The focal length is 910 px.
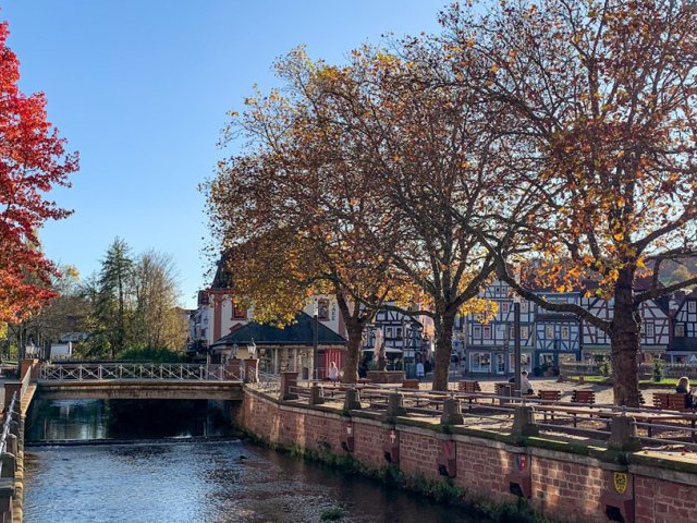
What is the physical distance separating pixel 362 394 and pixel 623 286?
1405 cm

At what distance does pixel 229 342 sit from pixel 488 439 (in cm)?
3669

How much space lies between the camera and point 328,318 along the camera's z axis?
63.7 meters

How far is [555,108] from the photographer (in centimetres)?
2001

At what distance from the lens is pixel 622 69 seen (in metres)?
17.5

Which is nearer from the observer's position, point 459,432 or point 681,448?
point 681,448

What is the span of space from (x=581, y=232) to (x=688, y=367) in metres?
41.5

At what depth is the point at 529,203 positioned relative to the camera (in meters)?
25.7

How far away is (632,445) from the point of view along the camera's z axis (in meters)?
14.9

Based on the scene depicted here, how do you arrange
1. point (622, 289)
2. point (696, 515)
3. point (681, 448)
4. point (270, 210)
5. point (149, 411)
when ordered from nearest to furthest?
point (696, 515) < point (681, 448) < point (622, 289) < point (270, 210) < point (149, 411)

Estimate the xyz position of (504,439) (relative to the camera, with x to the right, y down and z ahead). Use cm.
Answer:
(323, 368, 1856)

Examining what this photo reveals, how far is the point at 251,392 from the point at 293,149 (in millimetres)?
11618

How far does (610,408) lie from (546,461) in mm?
2304

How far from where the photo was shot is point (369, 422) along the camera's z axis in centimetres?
2573

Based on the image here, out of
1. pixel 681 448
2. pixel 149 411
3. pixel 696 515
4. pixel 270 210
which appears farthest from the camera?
pixel 149 411

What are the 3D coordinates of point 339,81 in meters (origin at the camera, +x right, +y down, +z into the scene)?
(-0.27, -5.56, 28.05)

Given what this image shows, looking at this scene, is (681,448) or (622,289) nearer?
(681,448)

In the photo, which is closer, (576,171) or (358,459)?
(576,171)

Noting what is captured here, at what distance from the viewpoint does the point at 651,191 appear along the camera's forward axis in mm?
16751

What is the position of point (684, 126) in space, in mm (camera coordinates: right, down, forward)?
(6513, -2610, 17183)

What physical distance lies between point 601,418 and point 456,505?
3.85 meters

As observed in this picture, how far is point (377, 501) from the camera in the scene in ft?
72.0

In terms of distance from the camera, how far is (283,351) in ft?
180
